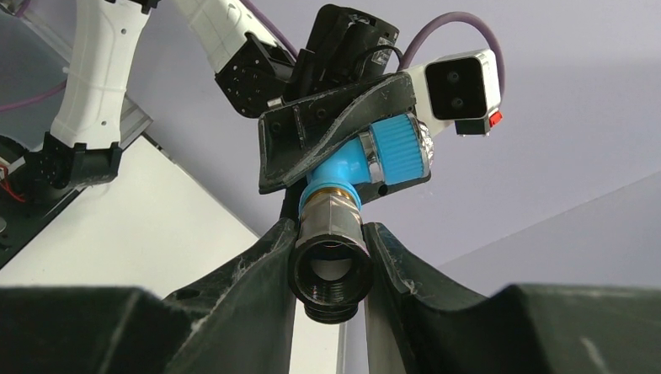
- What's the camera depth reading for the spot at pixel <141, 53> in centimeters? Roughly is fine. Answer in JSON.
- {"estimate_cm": 70}
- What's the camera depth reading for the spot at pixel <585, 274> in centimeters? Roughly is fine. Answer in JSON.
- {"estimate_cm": 73}
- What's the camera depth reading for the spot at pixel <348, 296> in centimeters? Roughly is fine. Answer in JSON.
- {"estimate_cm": 11}
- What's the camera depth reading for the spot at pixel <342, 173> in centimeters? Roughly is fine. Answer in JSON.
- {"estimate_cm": 19}
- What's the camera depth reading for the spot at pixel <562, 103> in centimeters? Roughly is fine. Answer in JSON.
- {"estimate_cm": 70}
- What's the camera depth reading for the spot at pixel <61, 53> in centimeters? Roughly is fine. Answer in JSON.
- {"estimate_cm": 68}
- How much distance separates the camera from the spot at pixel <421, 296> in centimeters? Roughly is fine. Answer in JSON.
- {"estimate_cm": 7}
